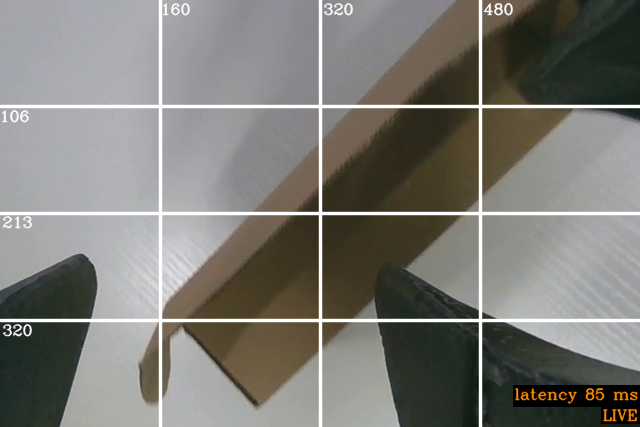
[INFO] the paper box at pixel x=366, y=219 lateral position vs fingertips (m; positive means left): -0.047
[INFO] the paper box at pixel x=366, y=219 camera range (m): 0.181
